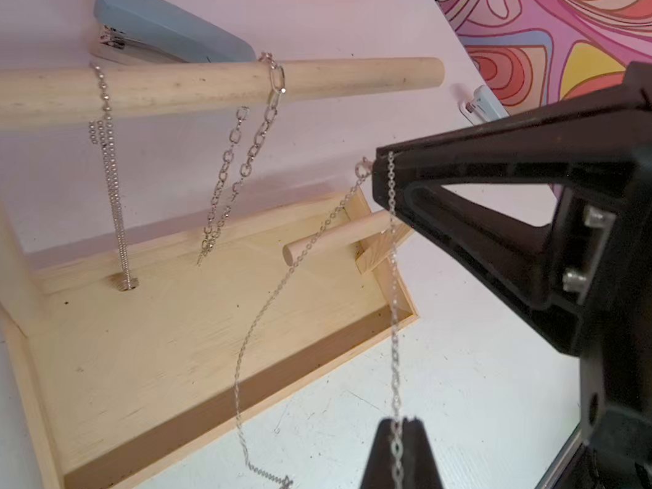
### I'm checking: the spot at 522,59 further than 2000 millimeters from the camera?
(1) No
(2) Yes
1

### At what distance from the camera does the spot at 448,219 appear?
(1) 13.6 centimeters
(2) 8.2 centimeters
1

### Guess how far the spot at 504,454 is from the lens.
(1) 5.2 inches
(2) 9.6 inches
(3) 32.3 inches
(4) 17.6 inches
4

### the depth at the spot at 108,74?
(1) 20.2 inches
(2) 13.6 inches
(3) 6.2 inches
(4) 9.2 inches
3

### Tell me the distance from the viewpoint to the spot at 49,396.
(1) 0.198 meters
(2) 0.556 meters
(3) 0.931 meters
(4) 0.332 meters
4

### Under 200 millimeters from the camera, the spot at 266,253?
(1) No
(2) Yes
1

